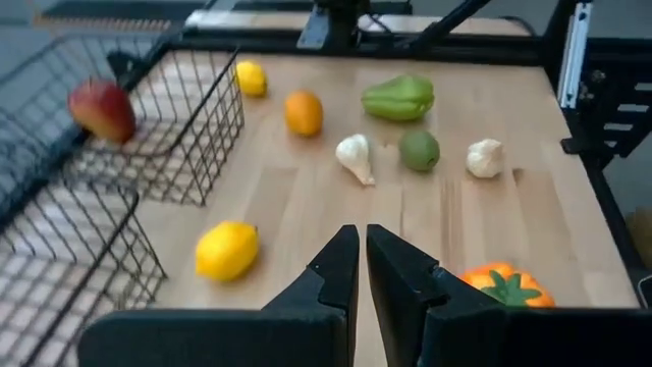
Would a person facing the camera see the whitish bulb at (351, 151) to the right of the lemon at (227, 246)?
A) yes B) no
B) no
Would the lemon have to move rightward in the image to sit directly above or below the whitish bulb?
A) no B) yes
B) yes
If the photo is revealed on screen with a downward wipe, which of the lemon or the whitish bulb shows up first?
A) the whitish bulb B) the lemon
A) the whitish bulb
Treated as a south-up map, would the whitish bulb lie to the south of the lemon?
A) yes B) no
A) yes
